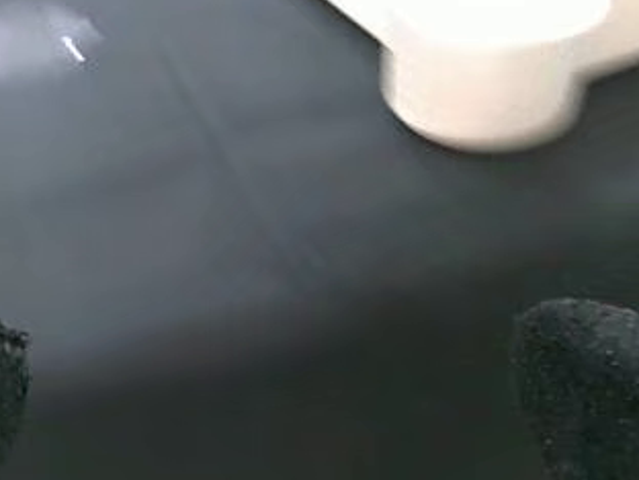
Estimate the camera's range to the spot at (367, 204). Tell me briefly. The spot at (367, 204) sits about 231mm away.
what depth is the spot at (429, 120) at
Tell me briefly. About 245mm from the camera.
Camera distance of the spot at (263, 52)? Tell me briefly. The depth is 289mm.
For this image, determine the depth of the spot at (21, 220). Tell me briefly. It's about 228mm away.
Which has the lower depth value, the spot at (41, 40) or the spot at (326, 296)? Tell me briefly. That's the spot at (326, 296).
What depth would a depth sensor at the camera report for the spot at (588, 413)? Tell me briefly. Roughly 88mm from the viewpoint.
